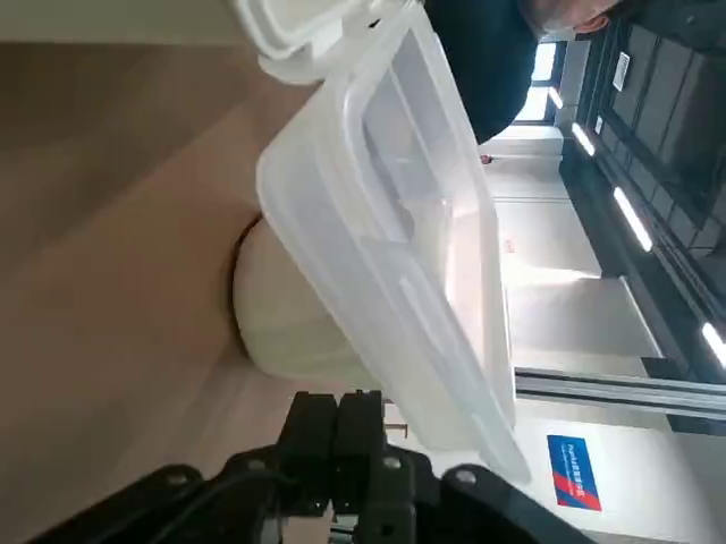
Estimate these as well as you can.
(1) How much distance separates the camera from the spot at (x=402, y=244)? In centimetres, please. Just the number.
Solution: 10.4
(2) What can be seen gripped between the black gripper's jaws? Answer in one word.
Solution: Nothing
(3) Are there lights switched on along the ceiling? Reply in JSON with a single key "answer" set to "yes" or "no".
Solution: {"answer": "yes"}
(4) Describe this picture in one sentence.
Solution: In a sideways view of an indoor room, a black gripper is in front of a translucent white plastic container and a rounded cream-coloured object on a brown surface, with part of a person in dark clothing, white walls and ceiling lights behind.
